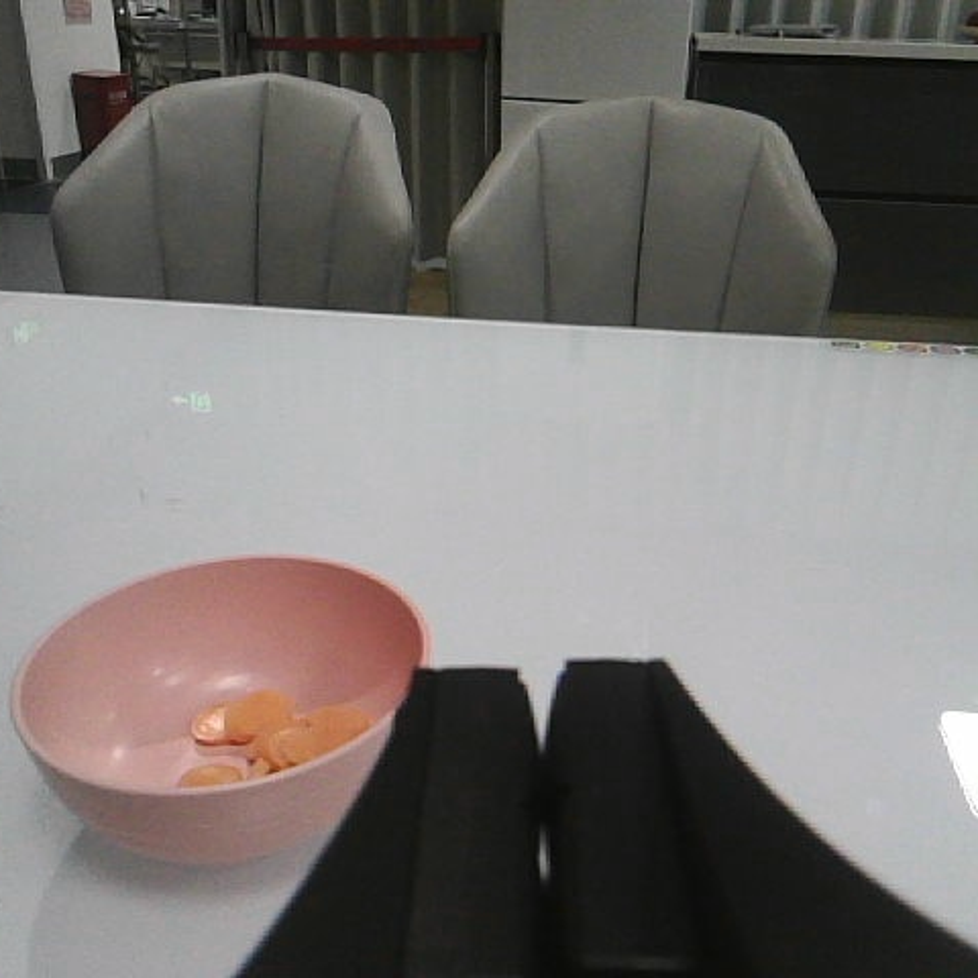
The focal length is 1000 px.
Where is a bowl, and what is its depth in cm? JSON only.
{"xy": [109, 693], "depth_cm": 36.3}
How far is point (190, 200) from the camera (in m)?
1.377
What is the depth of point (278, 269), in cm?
140.2
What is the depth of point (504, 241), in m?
1.261
